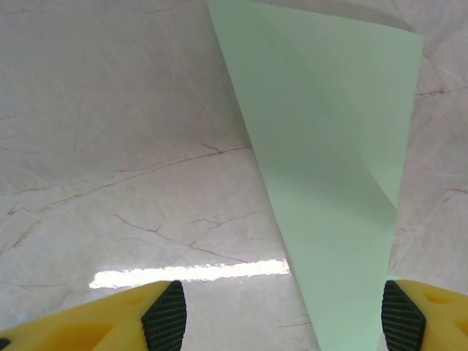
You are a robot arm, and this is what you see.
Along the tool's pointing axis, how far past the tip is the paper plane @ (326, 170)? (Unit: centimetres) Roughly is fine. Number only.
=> 7
